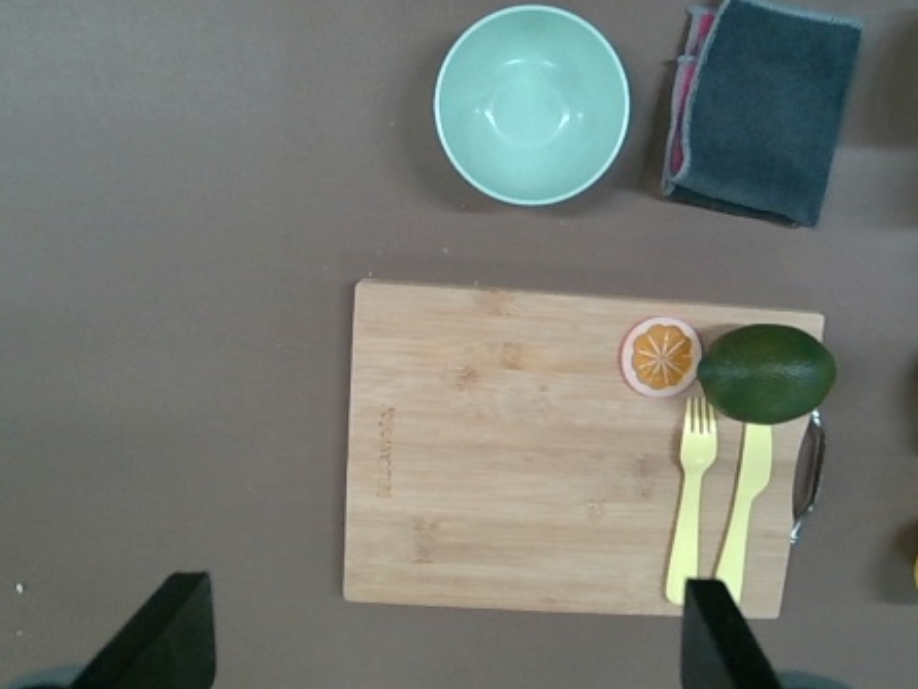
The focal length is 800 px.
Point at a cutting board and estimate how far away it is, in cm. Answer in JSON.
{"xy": [514, 477], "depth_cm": 57.5}
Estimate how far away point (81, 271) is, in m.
0.550
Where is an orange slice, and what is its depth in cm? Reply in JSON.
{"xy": [661, 349], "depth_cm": 55.9}
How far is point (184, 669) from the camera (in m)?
0.136
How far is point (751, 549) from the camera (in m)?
0.590
